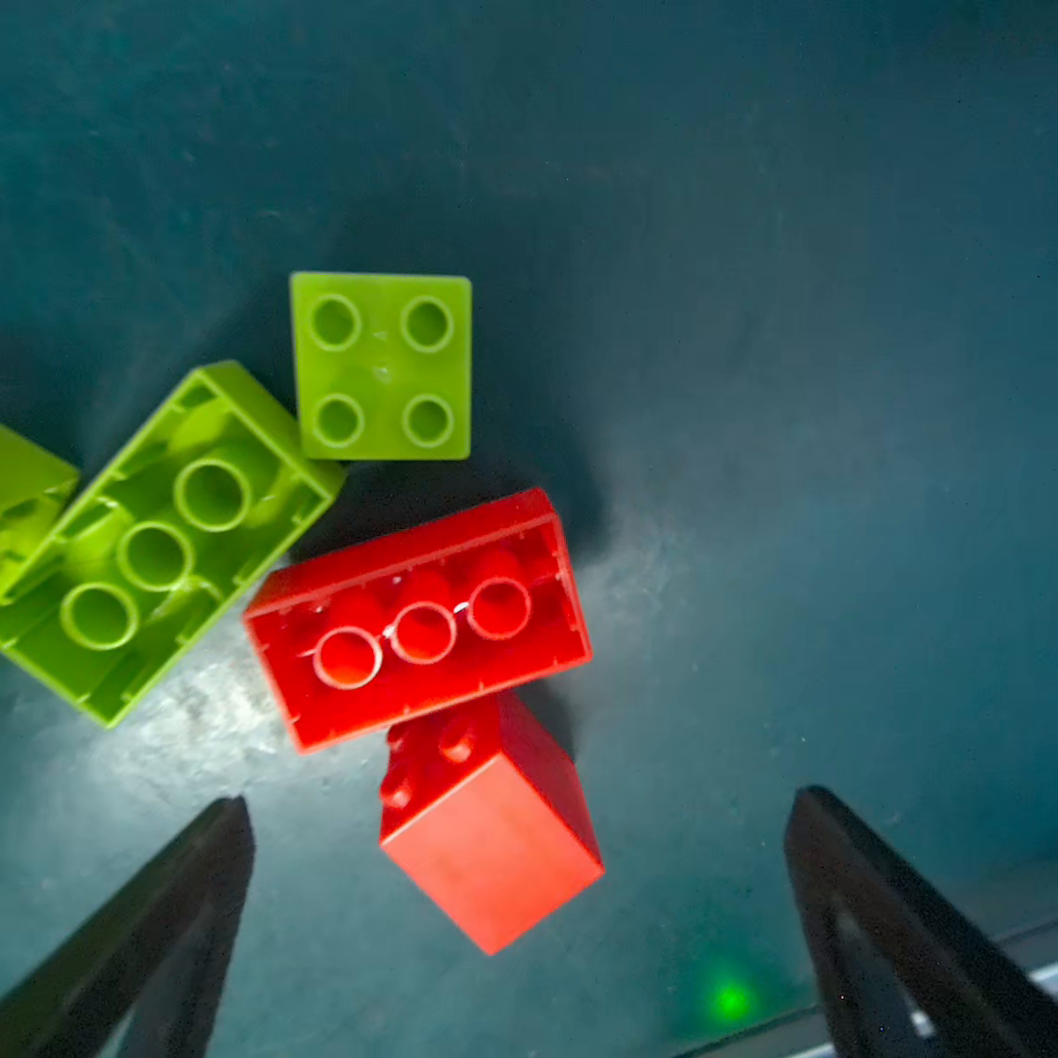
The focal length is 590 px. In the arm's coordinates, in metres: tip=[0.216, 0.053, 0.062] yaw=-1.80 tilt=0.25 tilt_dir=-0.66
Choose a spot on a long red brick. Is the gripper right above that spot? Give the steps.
Long red brick: at (416, 617)
Where the gripper would land: (506, 748)
Offset right in the image ≈ -0.018 m
Offset up in the image ≈ 0.024 m
Image right, in the arm's axes = (cos(yaw), sin(yaw)) = (cos(-1.80), sin(-1.80)) = (-0.227, -0.974)
Image up, in the arm's axes = (-sin(yaw), cos(yaw)) = (0.974, -0.227)
Move = offset right * image right + offset up * image up = -0.018 * (-0.227, -0.974) + 0.024 * (0.974, -0.227) = (0.027, 0.012) m
Target = tip + move = (0.216, 0.053) + (0.027, 0.012) = (0.243, 0.065) m
Length of the move = sqrt(0.027^2 + 0.012^2) = 0.030 m
Lined up (within 0.02 m)? 0.030 >= 0.02, so no
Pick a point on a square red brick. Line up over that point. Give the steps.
Square red brick: at (492, 842)
Where the gripper would land: (506, 748)
Offset right in the image ≈ -0.003 m
Offset up in the image ≈ -0.020 m
Image right, in the arm's axes = (cos(yaw), sin(yaw)) = (cos(-1.80), sin(-1.80)) = (-0.227, -0.974)
Image up, in the arm's axes = (-sin(yaw), cos(yaw)) = (0.974, -0.227)
Move = offset right * image right + offset up * image up = -0.003 * (-0.227, -0.974) + (-0.020) * (0.974, -0.227) = (-0.019, 0.007) m
Target = tip + move = (0.216, 0.053) + (-0.019, 0.007) = (0.197, 0.060) m
Length of the move = sqrt((-0.019)^2 + 0.007^2) = 0.02025 m
Lined up before moving (within 0.02 m)? 0.02025 >= 0.02, so no
